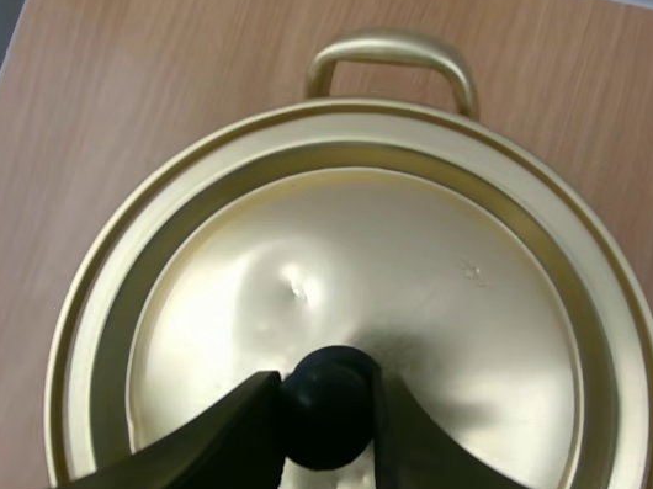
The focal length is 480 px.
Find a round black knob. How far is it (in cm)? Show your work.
Position in the image: (328, 408)
Edge pixels: (322, 469), (332, 346)
Size in the image = sqrt((332 - 322)^2 + (469 - 346)^2) = 123 px
Actual size: about 3.1 cm
Depth = focal length * actual size / size in the image = 480 * 3.1 / 123 = 12.1 cm
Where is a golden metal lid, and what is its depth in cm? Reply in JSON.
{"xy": [470, 282], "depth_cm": 14.0}
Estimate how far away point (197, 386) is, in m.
0.146
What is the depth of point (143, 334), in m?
0.149
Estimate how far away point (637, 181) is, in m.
0.208
